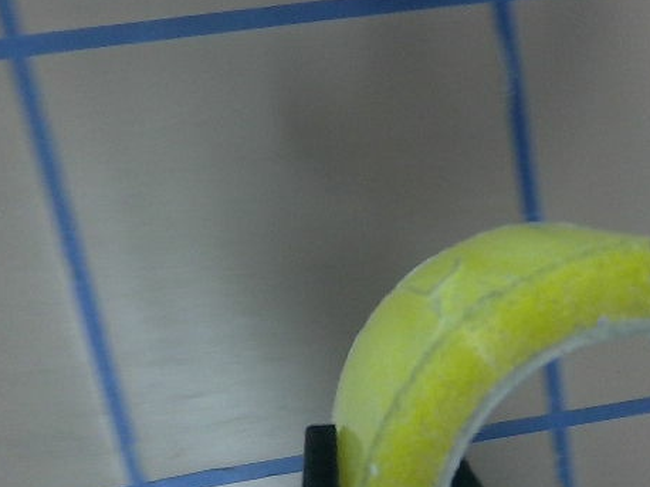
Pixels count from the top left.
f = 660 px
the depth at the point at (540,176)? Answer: 35.1 cm
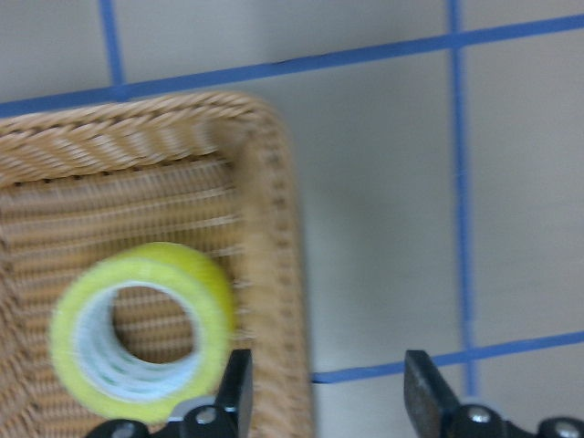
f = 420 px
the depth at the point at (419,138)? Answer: 32.2 cm
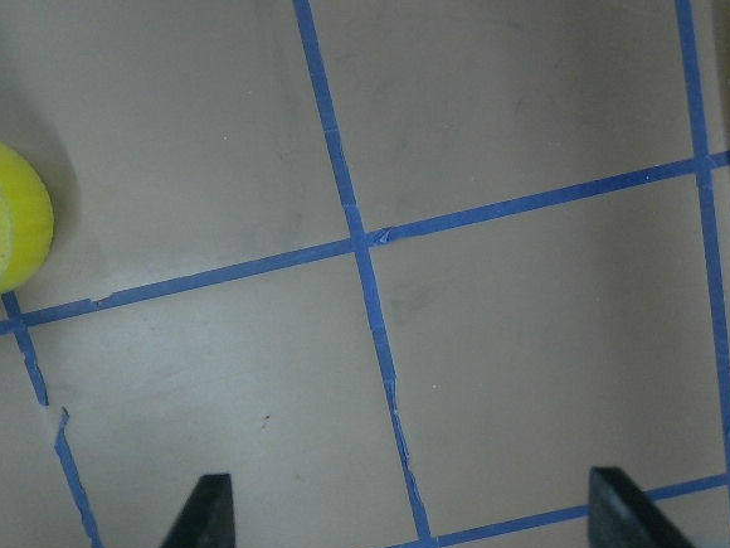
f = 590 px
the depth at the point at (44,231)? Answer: 37.9 cm
